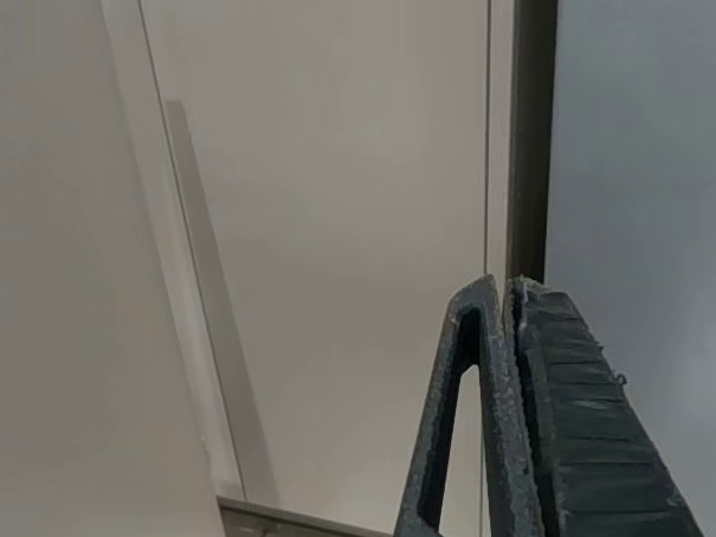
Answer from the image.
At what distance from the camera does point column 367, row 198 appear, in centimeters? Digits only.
70.9
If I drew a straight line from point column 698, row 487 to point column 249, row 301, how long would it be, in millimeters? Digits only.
484
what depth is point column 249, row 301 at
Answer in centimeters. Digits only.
83.0
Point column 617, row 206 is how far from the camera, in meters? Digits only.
0.549
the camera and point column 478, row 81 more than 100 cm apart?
Nope
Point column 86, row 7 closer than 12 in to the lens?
Nope
